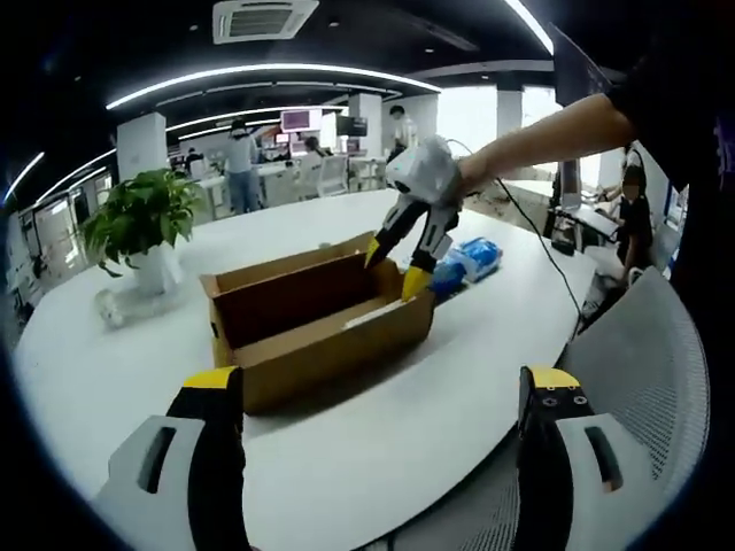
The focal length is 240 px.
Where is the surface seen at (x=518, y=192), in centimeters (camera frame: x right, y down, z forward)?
(136.6, -71.7, 201.7)

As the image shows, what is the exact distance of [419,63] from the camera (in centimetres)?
374.1

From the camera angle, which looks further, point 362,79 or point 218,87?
point 362,79

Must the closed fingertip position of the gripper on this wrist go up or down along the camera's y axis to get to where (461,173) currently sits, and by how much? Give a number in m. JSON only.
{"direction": "up", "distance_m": 0.167}

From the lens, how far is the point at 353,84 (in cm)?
487.3

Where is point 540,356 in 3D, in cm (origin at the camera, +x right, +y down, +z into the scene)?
(25.9, 14.5, 30.6)

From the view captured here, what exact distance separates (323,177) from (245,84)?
11.990 ft

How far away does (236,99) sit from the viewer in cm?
415.5

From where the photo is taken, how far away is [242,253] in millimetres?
626

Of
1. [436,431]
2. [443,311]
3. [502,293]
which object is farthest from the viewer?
[502,293]

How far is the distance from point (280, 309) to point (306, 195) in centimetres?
280.8

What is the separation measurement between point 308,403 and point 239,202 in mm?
2894

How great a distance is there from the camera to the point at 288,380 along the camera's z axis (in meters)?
0.236

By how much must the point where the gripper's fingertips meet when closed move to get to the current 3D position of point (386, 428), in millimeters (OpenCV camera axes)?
(12, 134, 107)

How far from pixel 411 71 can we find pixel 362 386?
5.811 metres

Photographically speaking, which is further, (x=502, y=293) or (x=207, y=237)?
(x=207, y=237)

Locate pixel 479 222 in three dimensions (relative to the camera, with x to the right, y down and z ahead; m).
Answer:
(0.393, -0.170, 0.881)

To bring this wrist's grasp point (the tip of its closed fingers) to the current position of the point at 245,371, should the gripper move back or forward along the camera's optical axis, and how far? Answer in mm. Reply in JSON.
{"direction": "forward", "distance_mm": 75}

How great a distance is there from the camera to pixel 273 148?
16.986ft

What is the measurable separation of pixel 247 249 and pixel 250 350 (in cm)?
41.9

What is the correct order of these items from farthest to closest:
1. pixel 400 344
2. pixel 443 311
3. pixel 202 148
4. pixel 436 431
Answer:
pixel 202 148 > pixel 443 311 > pixel 400 344 > pixel 436 431

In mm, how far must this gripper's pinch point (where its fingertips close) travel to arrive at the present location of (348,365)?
180

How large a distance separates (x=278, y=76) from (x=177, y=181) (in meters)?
5.269

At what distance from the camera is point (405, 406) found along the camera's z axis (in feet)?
0.845

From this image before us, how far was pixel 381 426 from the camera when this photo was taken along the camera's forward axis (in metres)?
0.234

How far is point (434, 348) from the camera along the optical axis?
343mm

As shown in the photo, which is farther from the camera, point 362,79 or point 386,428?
point 362,79
